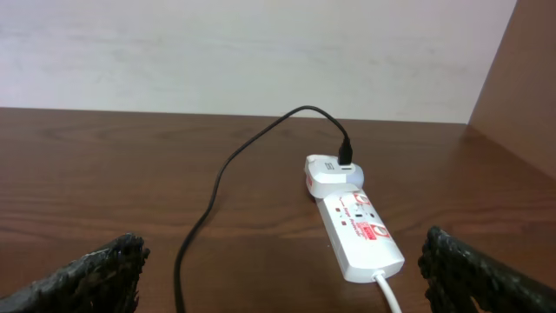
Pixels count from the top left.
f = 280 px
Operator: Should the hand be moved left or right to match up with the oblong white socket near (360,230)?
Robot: right
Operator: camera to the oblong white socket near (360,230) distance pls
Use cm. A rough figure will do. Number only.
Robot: 30
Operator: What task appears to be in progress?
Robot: The task appears to involve plugging a device into, or unplugging it from, a power strip.
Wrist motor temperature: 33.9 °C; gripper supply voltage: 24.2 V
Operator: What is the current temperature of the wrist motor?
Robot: 33.9 °C
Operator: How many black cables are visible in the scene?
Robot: There is one black cable.
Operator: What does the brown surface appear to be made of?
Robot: Wood or a wood-like laminate
